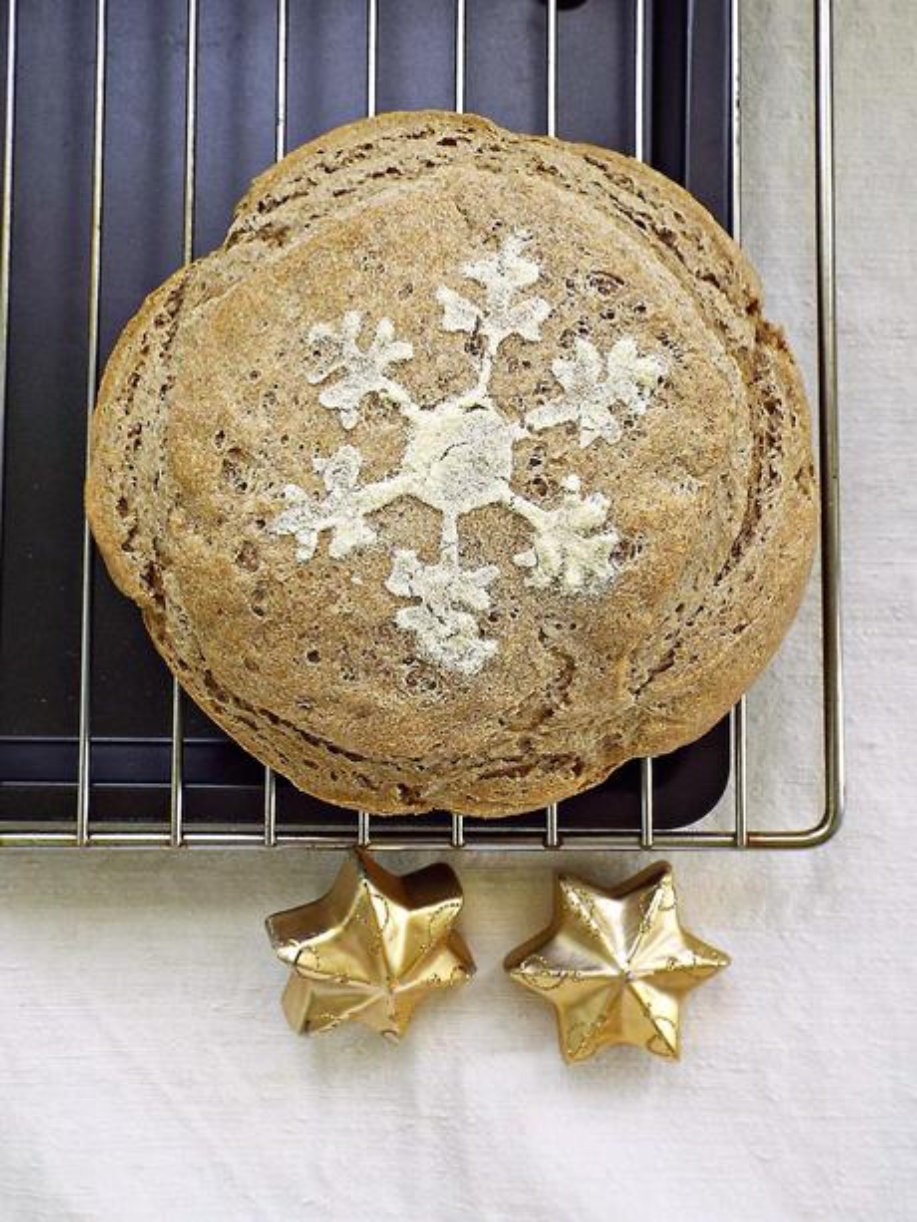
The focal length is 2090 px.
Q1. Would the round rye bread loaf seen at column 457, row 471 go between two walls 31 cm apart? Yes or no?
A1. Yes

